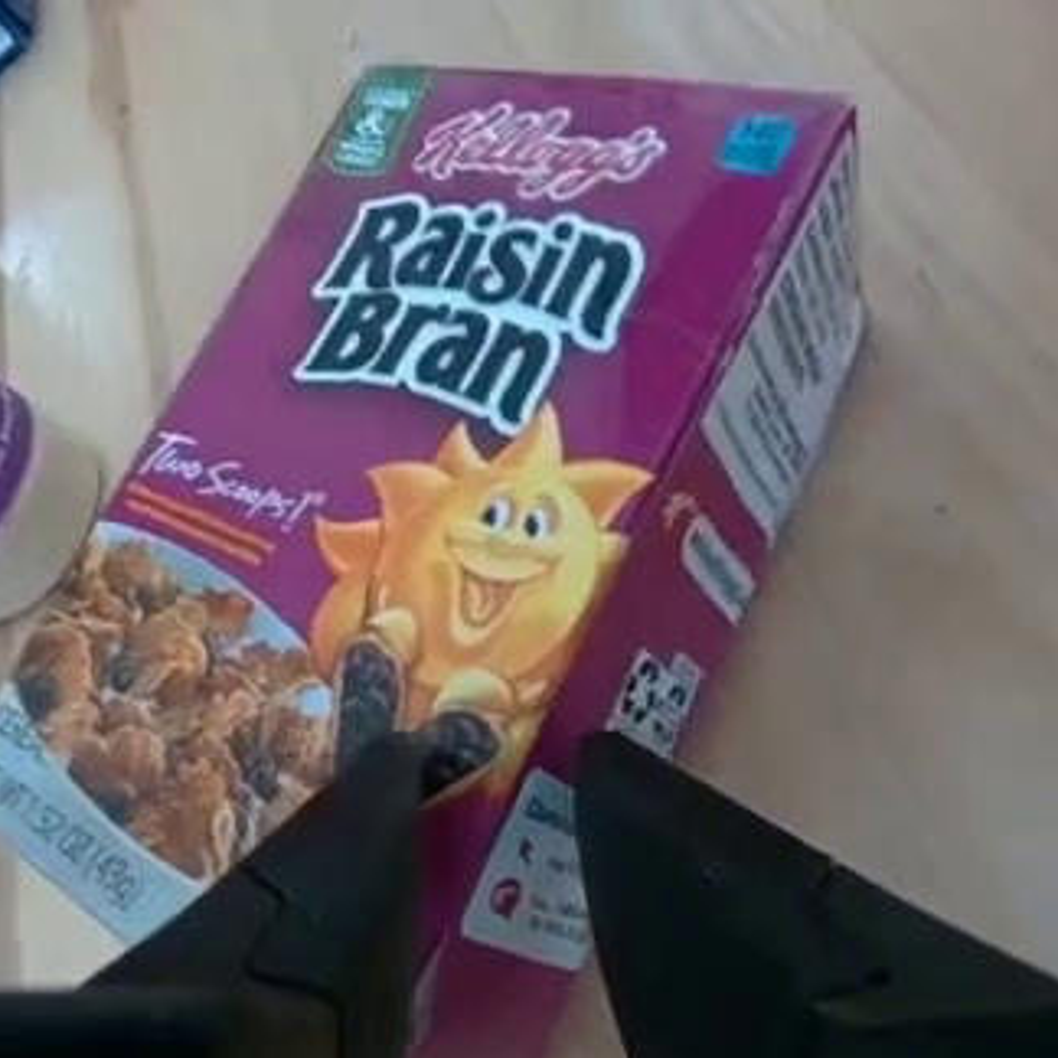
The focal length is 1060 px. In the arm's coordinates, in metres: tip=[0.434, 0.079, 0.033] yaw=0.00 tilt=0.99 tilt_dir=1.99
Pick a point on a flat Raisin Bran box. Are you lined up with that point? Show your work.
Flat Raisin Bran box: at (435, 527)
Where the gripper would land, going straight down: (491, 770)
Gap right in the image ~ -0.002 m
Gap up in the image ~ 0.026 m
Image right, in the arm's axes = (cos(yaw), sin(yaw)) = (cos(0.00), sin(0.00)) = (1.000, 0.000)
Image up, in the arm's axes = (-sin(yaw), cos(yaw)) = (0.000, 1.000)
Move = gap right * image right + gap up * image up = -0.002 * (1.000, 0.000) + 0.026 * (0.000, 1.000) = (-0.002, 0.026) m
New position = tip + move = (0.434, 0.079) + (-0.002, 0.026) = (0.432, 0.105) m
Distance to move = sqrt((-0.002)**2 + 0.026**2) = 0.026 m
Lined up (within 0.02 m)? 0.026 >= 0.02, so no
